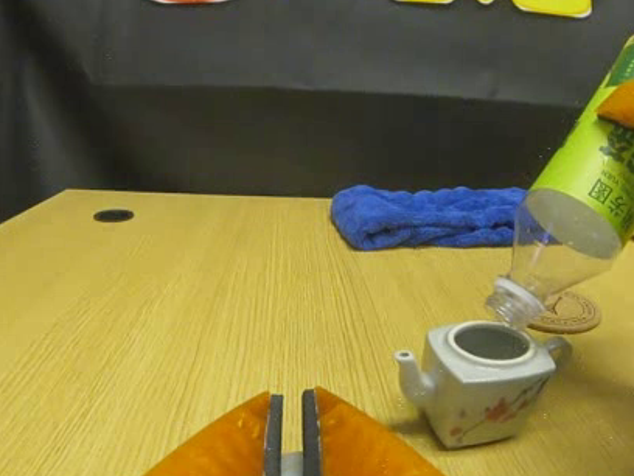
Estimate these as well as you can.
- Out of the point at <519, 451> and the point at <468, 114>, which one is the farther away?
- the point at <468, 114>
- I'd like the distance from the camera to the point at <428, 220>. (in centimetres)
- around 53.2 centimetres
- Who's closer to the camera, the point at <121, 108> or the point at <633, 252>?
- the point at <633, 252>
